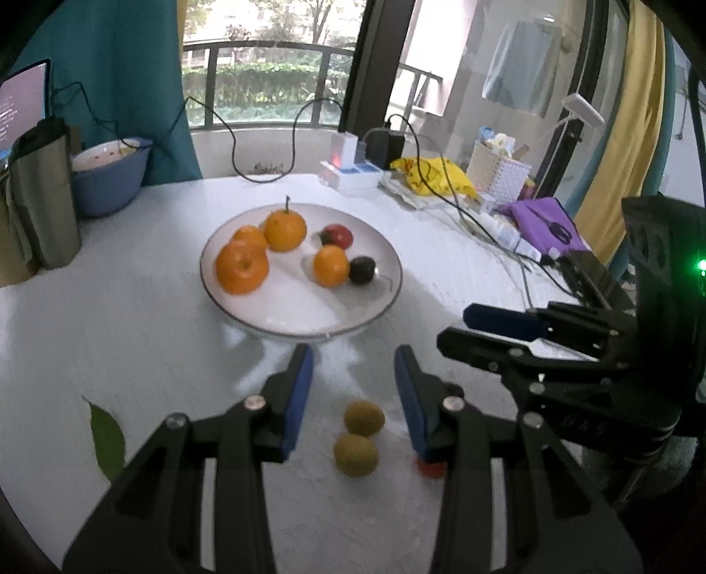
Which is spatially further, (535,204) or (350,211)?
(535,204)

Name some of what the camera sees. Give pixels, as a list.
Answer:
- green leaf (107, 442)

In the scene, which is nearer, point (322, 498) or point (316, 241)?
point (322, 498)

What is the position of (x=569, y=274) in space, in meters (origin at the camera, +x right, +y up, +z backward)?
(0.365, 0.019, -0.347)

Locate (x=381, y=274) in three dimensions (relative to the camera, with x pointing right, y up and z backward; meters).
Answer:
(0.028, 0.011, -0.254)

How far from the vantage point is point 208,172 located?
1594 millimetres

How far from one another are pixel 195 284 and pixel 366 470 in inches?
8.05

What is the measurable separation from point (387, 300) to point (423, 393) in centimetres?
13.2

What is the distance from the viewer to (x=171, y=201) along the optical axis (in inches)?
12.16

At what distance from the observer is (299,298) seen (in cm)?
22.6

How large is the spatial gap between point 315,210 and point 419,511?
0.967ft

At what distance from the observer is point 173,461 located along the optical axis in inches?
1.95

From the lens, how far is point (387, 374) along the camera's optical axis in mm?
195

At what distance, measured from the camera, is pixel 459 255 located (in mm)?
333

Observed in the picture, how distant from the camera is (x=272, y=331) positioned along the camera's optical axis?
16.9cm

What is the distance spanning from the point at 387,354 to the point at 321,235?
0.135 m

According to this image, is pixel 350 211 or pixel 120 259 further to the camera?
pixel 350 211

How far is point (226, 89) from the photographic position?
1.268 m
